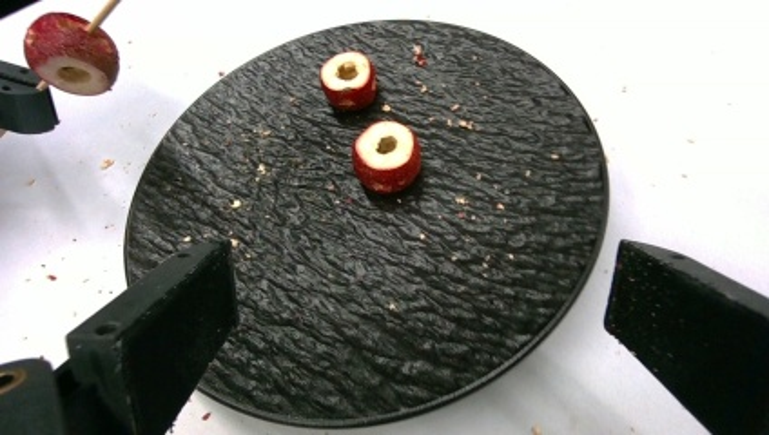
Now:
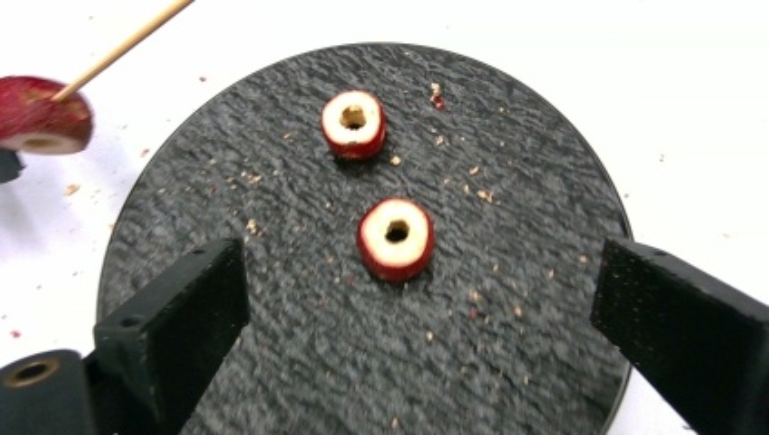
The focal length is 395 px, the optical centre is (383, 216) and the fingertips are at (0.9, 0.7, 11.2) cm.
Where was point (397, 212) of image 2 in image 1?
[386, 130]
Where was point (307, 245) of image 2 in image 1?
[311, 179]
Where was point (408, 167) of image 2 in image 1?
[397, 112]
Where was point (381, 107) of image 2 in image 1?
[371, 63]
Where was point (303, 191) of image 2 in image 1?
[308, 137]
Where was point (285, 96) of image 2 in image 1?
[290, 70]
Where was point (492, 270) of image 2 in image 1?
[475, 180]
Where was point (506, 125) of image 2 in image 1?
[481, 70]
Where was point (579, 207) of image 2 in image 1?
[550, 124]
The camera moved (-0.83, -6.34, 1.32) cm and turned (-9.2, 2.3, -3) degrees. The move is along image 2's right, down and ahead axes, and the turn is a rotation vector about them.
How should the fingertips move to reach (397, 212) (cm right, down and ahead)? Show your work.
Match in image 1: (386, 130)
Lens distortion: small
Without the rotation = (386, 130) rotated by (9.2, -2.3, 3) degrees = (376, 60)
Parallax in y = 60 − 212 = -152 px
Pixels from centre = 60 − 216 = -156 px
Depth = (focal length × move down − pixels from centre × move ahead) ÷ parallax = (395 × (-6.34) − (-156) × 1.32) ÷ (-152) = (-2504.3 − (-205.92)) ÷ (-152) = -2298.38 ÷ (-152) = 15.1 cm
Right of the camera = (x − centre x) × depth ÷ focal length = (397 − 383) × 15.1 ÷ 395 = 0.5 cm
Down from the camera = (y − centre y) × depth ÷ focal length = (212 − 216) × 15.1 ÷ 395 = -0.2 cm
From the fingertips = (right, down, depth) − fingertips = (0.5, -0.2, 15.1) − (0.9, 0.7, 11.2) = (-0.4, -0.9, 3.9) cm
Between the fingers? no
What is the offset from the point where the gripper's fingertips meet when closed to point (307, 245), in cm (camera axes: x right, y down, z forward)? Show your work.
Match in image 1: (311, 179)
Lens distortion: small
Without the rotation = (311, 179) rotated by (9.2, -2.3, 3) degrees = (296, 109)
Parallax in y = 109 − 245 = -136 px
Pixels from centre = 109 − 216 = -107 px
Depth = (focal length × move down − pixels from centre × move ahead) ÷ parallax = (395 × (-6.34) − (-107) × 1.32) ÷ (-136) = (-2504.3 − (-141.24)) ÷ (-136) = -2363.06 ÷ (-136) = 17.4 cm
Right of the camera = (x − centre x) × depth ÷ focal length = (307 − 383) × 17.4 ÷ 395 = -3.3 cm
Down from the camera = (y − centre y) × depth ÷ focal length = (245 − 216) × 17.4 ÷ 395 = 1.3 cm
From the fingertips = (right, down, depth) − fingertips = (-3.3, 1.3, 17.4) − (0.9, 0.7, 11.2) = (-4.2, 0.6, 6.2) cm
Between the fingers? no
